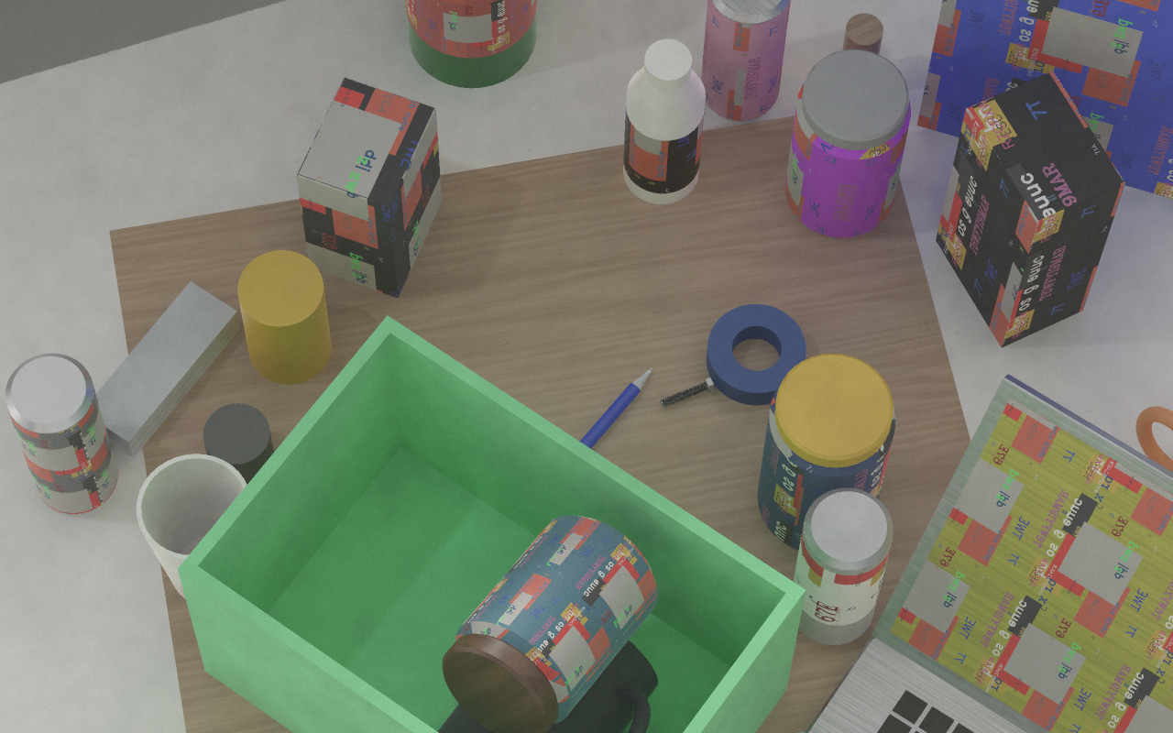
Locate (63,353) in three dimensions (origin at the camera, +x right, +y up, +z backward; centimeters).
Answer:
(-33.9, 0.9, -213.8)

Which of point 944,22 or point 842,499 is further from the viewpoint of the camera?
point 944,22

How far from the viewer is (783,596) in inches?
74.67

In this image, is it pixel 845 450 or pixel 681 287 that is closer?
pixel 845 450

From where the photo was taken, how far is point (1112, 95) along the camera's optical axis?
2.107m

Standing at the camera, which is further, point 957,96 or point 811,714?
point 957,96

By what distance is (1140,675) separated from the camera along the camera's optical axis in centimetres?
196.8

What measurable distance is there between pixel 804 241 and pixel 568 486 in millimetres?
299

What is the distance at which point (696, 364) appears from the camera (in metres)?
2.139

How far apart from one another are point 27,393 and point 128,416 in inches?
4.82

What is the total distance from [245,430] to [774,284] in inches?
14.31

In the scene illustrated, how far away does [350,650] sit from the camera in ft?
6.721

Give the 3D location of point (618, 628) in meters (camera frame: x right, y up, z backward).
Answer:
(0.018, -0.150, -1.894)

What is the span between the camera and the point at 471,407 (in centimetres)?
197.1

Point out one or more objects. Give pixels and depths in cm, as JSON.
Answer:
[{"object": "box", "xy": [370, 186], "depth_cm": 204.8}, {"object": "bolt", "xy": [689, 392], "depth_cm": 212.2}]

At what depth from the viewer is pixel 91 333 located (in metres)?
2.144

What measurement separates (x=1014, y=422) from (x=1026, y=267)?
139 millimetres

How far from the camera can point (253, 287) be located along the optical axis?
2.063 meters
